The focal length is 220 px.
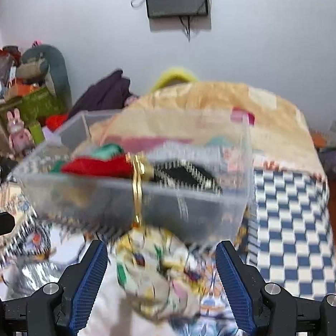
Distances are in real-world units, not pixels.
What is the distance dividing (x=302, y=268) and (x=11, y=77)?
2036 mm

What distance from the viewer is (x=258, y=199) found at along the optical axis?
0.250 meters

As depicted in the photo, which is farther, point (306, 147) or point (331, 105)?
point (331, 105)

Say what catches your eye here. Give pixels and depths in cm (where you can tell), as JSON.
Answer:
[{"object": "clear plastic bin", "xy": [196, 212]}, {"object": "red cloth", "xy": [95, 168], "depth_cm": 20.0}, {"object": "floral cloth", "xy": [162, 283], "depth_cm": 12.8}]

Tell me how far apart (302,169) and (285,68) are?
137.3cm

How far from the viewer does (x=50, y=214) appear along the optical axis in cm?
25.5

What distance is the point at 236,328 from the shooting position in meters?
0.136

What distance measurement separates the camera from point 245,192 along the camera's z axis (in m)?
0.158

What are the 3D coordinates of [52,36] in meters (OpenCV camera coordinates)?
(-0.940, -1.143, 1.434)

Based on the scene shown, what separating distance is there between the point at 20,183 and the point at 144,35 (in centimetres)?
150.4

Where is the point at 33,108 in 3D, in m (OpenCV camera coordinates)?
(-0.985, -0.472, 1.382)

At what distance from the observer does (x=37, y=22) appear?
1.359m

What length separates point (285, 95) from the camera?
54.96 inches

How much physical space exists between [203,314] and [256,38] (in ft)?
5.169

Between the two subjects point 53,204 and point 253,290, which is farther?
point 53,204

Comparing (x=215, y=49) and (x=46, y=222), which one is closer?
(x=46, y=222)

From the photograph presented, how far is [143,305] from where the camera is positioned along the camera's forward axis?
12.3cm

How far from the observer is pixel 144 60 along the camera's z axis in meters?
1.486
